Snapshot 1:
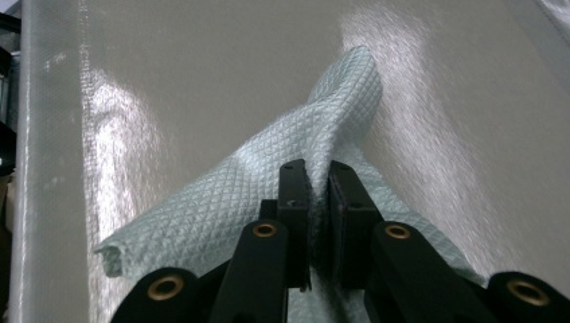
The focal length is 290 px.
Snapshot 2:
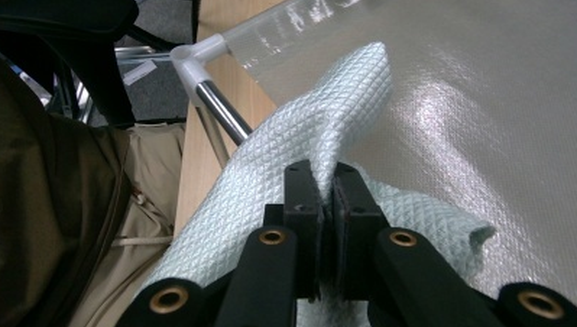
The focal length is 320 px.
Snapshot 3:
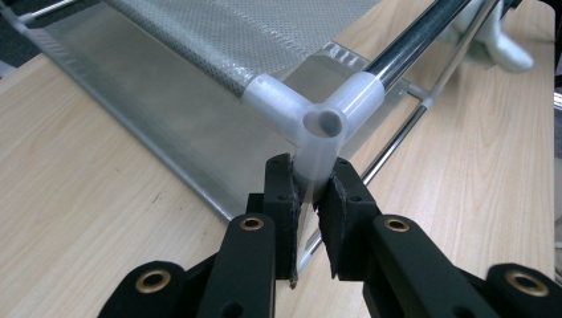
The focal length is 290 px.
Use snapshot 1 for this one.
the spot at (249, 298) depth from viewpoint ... 5.3 cm
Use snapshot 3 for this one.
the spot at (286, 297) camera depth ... 23.0 cm
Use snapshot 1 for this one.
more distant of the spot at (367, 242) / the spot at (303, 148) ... the spot at (303, 148)
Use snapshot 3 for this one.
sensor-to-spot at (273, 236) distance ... 6.7 cm
